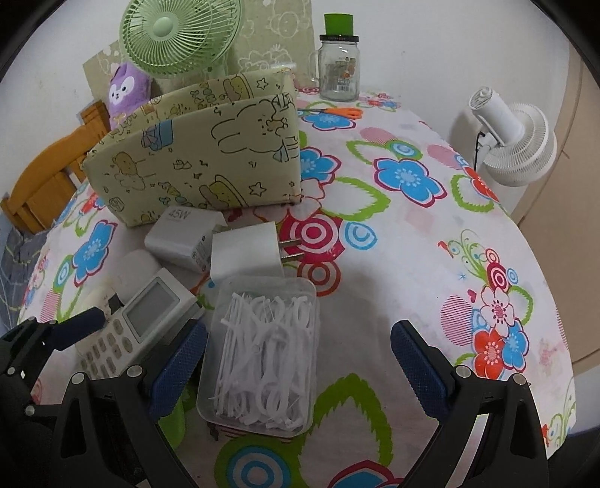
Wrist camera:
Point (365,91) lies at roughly 41.3 centimeters from the camera.
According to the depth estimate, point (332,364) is 12.3 centimeters from the camera.
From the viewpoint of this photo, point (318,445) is 9.5 centimeters away.
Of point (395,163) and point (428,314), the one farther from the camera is point (395,163).
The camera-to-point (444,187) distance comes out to 20.4 centimeters.
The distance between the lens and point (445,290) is 14.0 centimeters.
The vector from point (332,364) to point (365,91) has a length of 54.5 centimeters.
